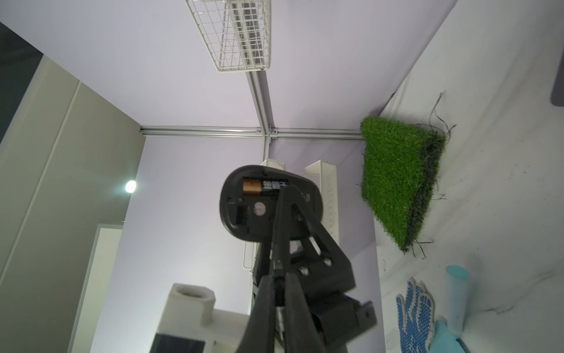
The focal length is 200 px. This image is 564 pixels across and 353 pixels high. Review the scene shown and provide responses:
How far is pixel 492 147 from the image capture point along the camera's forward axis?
10.43 inches

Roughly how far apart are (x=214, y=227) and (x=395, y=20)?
75.8 cm

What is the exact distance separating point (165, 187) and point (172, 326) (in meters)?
0.79

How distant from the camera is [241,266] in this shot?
0.70 m

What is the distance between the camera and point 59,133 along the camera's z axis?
1360 mm

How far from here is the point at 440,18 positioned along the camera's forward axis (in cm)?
38.4

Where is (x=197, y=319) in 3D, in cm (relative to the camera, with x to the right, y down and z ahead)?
(-5.1, 8.6, 12.3)

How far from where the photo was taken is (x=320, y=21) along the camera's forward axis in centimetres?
41.1

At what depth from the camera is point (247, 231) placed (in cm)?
15.4

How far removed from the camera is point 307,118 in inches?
29.06

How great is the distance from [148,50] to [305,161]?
58.4cm

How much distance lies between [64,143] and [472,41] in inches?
82.19

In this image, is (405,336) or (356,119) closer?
(405,336)

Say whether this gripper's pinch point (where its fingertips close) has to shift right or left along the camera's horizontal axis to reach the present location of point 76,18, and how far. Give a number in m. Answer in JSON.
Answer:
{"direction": "left", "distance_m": 0.440}

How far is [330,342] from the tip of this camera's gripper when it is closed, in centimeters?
5.9

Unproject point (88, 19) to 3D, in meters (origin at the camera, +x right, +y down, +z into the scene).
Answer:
(-0.415, -0.310, 0.430)

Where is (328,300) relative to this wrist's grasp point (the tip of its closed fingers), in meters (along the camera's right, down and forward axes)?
(0.034, 0.032, 0.043)

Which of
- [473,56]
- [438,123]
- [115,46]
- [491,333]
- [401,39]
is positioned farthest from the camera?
[115,46]

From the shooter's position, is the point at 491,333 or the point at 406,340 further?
the point at 406,340

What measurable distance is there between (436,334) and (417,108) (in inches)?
15.92

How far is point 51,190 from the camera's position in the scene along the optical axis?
51.05 inches

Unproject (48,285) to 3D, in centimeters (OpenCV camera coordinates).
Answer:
(-146.2, 67.3, 125.6)

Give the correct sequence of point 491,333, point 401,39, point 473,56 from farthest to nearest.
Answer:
point 401,39, point 473,56, point 491,333

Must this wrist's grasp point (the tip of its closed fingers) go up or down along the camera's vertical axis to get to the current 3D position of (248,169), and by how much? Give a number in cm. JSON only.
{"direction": "up", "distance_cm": 5.3}

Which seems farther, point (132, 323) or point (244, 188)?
point (132, 323)

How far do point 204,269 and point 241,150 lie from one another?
43.8 centimetres

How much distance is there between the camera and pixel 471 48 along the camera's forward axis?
0.30 m
